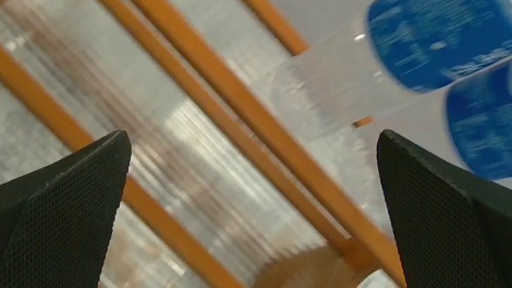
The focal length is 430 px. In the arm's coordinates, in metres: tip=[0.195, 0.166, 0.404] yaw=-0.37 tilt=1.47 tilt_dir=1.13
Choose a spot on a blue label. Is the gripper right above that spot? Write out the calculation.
Blue label: pixel (443, 25)
Where the gripper would land: (22, 278)
Error right in the picture ≈ 0.093 m
Error up in the picture ≈ 0.077 m
Picture right, in the arm's axes = (cos(yaw), sin(yaw)) = (cos(-0.37), sin(-0.37)) = (0.932, -0.362)
Picture up, in the arm's axes = (-sin(yaw), cos(yaw)) = (0.362, 0.932)
Move = error right * picture right + error up * picture up = 0.093 * (0.932, -0.362) + 0.077 * (0.362, 0.932) = (0.115, 0.038) m
Target = tip + move = (0.195, 0.166) + (0.115, 0.038) = (0.310, 0.204) m
Distance to move = sqrt(0.115^2 + 0.038^2) = 0.121 m
Lined up (within 0.02 m)? 0.121 >= 0.02, so no
